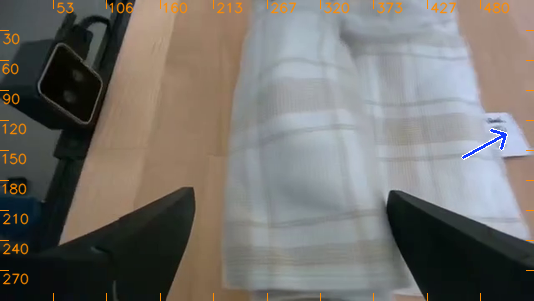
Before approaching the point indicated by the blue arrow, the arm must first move 0.154 m to the right and 0.001 m up.
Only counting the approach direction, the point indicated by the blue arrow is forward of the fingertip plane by 0.084 m.
